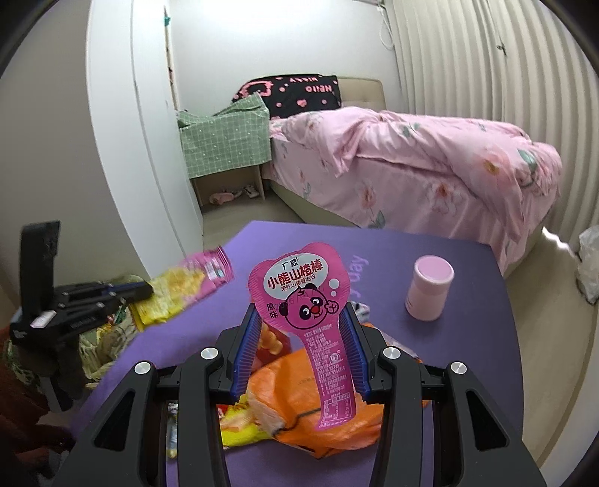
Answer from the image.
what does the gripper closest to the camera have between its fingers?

a pink bear-shaped snack wrapper

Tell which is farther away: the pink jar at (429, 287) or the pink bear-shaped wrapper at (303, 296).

The pink jar, I'd say.

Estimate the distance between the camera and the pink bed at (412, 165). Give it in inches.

Somewhere near 20.7 inches.

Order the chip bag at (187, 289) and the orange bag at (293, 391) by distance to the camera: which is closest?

I'd say the orange bag.

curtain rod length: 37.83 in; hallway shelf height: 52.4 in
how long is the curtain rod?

37.83 in

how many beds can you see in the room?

there is one bed.

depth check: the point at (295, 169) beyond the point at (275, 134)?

no

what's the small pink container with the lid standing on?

the purple table

